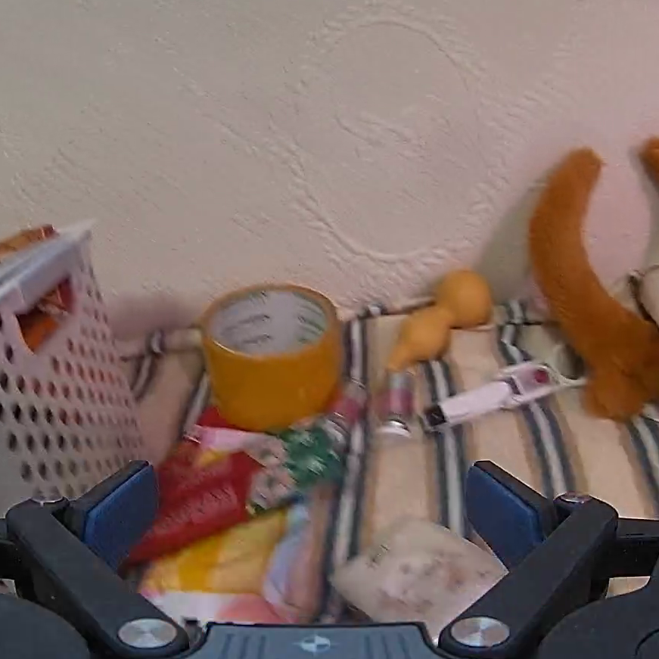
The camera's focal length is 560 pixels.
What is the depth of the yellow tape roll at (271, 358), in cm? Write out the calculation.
Physical span ≈ 8.7 cm
Edges: (207, 369), (342, 345)
Span in the image = √((342 − 207)² + (369 − 345)²) = 137 px
Depth = focal length × physical span ÷ span in the image = 560 × 8.7 ÷ 137 = 35.6 cm
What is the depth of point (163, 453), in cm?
35.2
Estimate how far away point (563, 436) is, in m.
0.297
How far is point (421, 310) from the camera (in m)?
0.387
